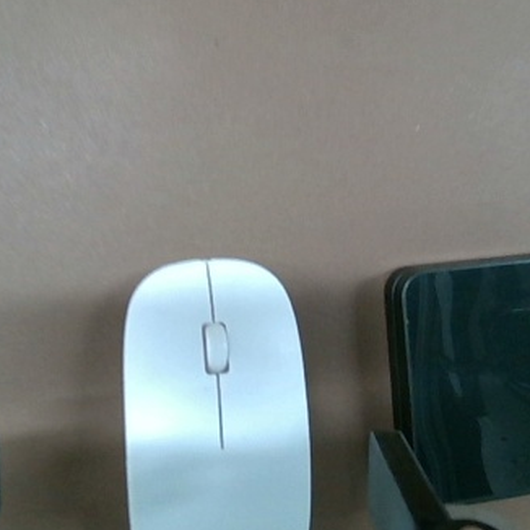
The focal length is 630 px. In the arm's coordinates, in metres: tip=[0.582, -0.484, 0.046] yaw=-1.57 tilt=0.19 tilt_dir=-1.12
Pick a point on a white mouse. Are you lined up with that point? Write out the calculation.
White mouse: pixel (217, 423)
Where the gripper would land: (173, 404)
Offset right in the image: about 0.013 m
Offset up in the image: about -0.007 m
Image right, in the arm's axes = (cos(yaw), sin(yaw)) = (cos(-1.57), sin(-1.57)) = (0.001, -1.000)
Image up, in the arm's axes = (-sin(yaw), cos(yaw)) = (1.000, 0.001)
Move = offset right * image right + offset up * image up = 0.013 * (0.001, -1.000) + (-0.007) * (1.000, 0.001) = (-0.007, -0.013) m
New position = tip + move = (0.582, -0.484) + (-0.007, -0.013) = (0.575, -0.497) m
Length of the move = sqrt((-0.007)^2 + (-0.013)^2) = 0.015 m
Lined up (within 0.02 m)? 0.015 < 0.02, so yes
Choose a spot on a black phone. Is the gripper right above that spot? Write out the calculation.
Black phone: pixel (496, 371)
Where the gripper would land: (173, 404)
Offset right in the image: about 0.113 m
Offset up in the image: about 0.002 m
Image right, in the arm's axes = (cos(yaw), sin(yaw)) = (cos(-1.57), sin(-1.57)) = (0.001, -1.000)
Image up, in the arm's axes = (-sin(yaw), cos(yaw)) = (1.000, 0.001)
Move = offset right * image right + offset up * image up = 0.113 * (0.001, -1.000) + 0.002 * (1.000, 0.001) = (0.002, -0.113) m
New position = tip + move = (0.582, -0.484) + (0.002, -0.113) = (0.584, -0.597) m
Length of the move = sqrt(0.002^2 + (-0.113)^2) = 0.113 m
Lined up (within 0.02 m)? 0.113 >= 0.02, so no
